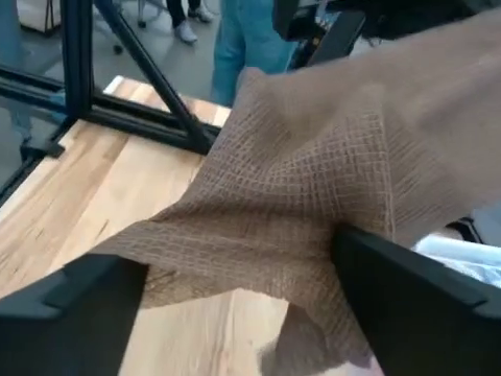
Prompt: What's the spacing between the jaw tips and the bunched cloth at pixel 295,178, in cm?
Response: 2.8 centimetres

